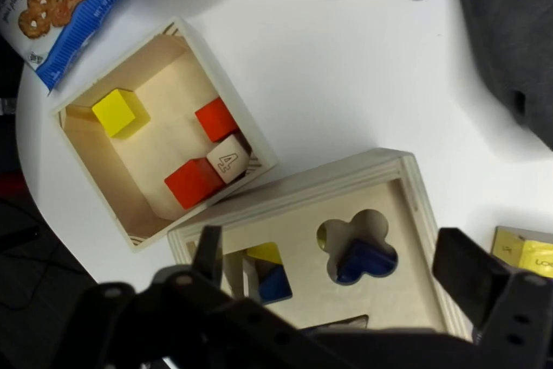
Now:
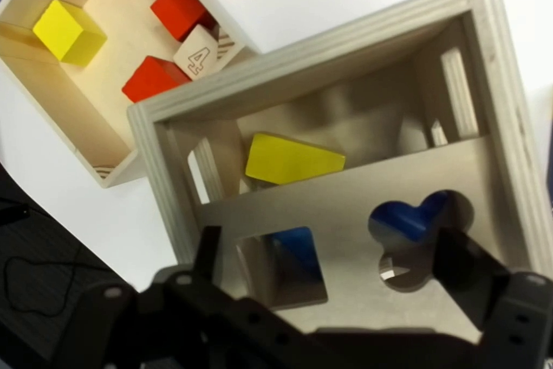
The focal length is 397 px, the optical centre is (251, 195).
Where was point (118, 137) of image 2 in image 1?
[145, 200]
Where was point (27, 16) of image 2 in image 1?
[91, 99]
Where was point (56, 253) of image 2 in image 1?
[32, 249]
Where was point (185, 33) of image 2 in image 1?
[220, 138]
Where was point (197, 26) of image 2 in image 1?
[231, 136]
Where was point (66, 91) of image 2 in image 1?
[109, 159]
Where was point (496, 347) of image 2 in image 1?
on the gripper
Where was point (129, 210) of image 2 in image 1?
[142, 260]
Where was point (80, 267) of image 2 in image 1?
[54, 266]
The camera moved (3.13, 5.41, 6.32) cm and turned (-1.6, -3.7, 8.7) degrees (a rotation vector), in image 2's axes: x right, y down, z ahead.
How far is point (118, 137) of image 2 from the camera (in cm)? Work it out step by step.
In image 1: (145, 200)
Lens distortion: small
Corrected for the turn = (145, 200) rotated by (1.6, 3.7, -8.7) degrees = (173, 203)
Disparity in y = 203 − 137 = 66 px
Pixels from centre = 203 − 195 = 8 px
Depth = (focal length × move down − pixels from centre × move ahead) / disparity = (397 × 5.41 − 8 × 6.32) / 66 = (2147.77 − 50.56) / 66 = 2097.21 / 66 = 31.8 cm
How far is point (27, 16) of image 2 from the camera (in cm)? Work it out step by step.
In image 1: (91, 99)
Lens distortion: small
Corrected for the turn = (91, 99) rotated by (1.6, 3.7, -8.7) degrees = (106, 113)
Disparity in y = 113 − 16 = 97 px
Pixels from centre = 113 − 195 = -82 px
Depth = (focal length × move down − pixels from centre × move ahead) / disparity = (397 × 5.41 − (-82) × 6.32) / 97 = (2147.77 − (-518.24)) / 97 = 2666.01 / 97 = 27.5 cm
